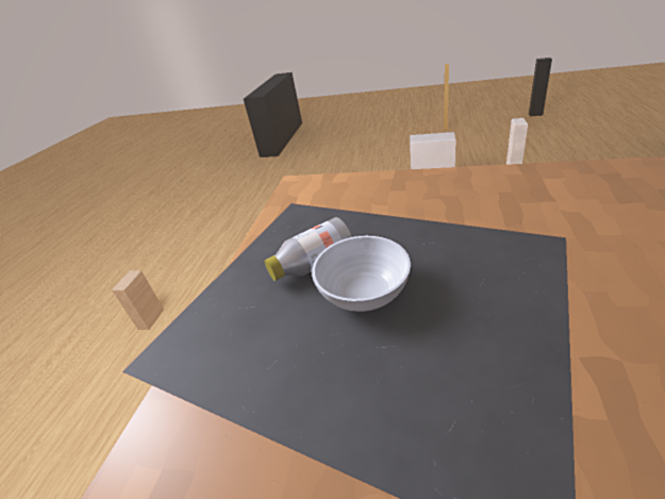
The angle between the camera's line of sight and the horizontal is 37°.
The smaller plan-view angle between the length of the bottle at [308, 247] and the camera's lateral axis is 32°.
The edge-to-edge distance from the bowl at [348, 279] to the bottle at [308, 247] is 8 mm.
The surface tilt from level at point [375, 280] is 2°.
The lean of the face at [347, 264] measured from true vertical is 41°.
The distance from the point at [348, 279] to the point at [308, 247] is 65 mm.
